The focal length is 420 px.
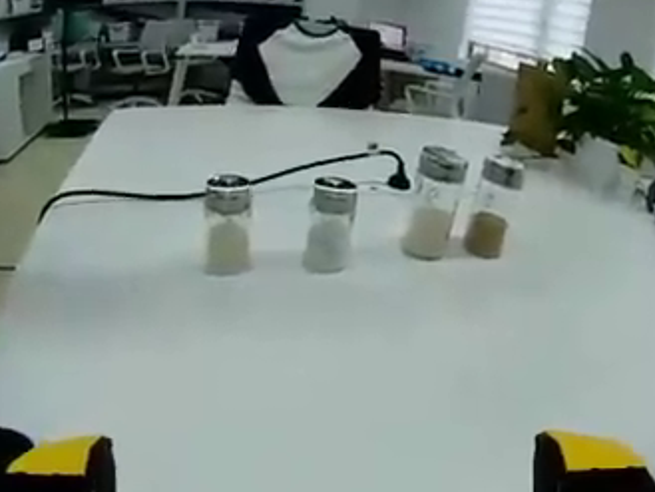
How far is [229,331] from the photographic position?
1.121ft

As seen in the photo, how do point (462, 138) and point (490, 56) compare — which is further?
point (490, 56)

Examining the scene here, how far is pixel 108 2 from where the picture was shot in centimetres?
381.6

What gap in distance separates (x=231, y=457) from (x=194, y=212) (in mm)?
352

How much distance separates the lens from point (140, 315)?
34.0 centimetres

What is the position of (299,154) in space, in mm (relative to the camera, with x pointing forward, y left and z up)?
(773, 52, 172)

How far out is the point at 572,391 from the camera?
1.029 feet

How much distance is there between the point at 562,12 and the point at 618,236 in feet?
10.10

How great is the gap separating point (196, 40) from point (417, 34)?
2.96 meters

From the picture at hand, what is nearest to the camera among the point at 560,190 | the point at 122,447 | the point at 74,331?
the point at 122,447

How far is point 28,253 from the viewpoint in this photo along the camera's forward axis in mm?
389

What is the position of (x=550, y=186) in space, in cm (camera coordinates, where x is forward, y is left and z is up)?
(85.0, -50.6, 13.8)

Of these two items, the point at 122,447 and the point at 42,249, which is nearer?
the point at 122,447

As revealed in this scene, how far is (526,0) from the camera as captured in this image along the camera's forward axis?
301.2 cm

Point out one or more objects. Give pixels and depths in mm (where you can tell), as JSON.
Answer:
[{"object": "black cable", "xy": [150, 196]}, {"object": "white table", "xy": [335, 441], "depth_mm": 260}]

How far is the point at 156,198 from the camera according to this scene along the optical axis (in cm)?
53.8

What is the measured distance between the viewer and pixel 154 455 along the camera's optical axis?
0.747ft

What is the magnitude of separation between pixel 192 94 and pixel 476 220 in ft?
12.70
